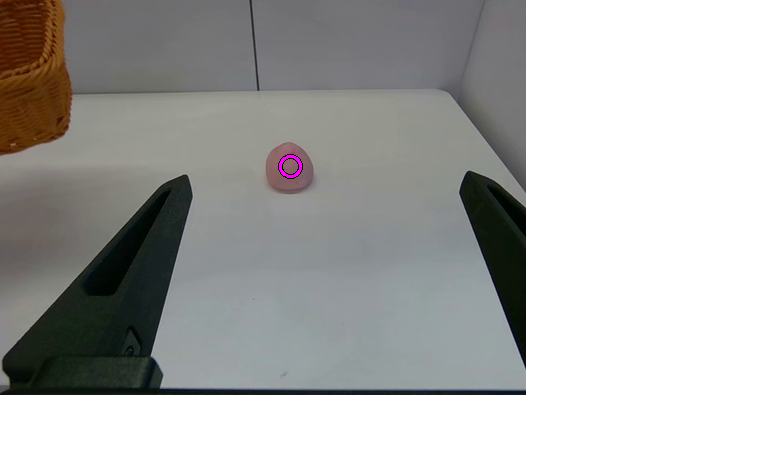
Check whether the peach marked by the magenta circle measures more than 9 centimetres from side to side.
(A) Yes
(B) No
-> B
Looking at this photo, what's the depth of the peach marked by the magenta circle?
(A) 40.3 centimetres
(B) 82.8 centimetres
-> A
